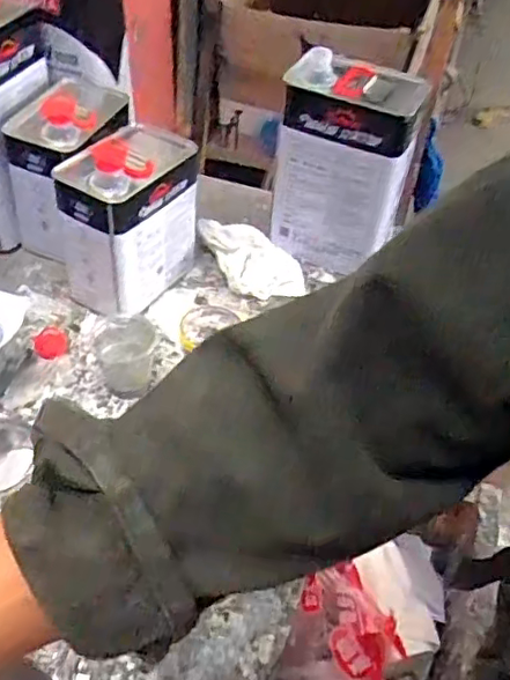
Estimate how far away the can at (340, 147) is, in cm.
92.2
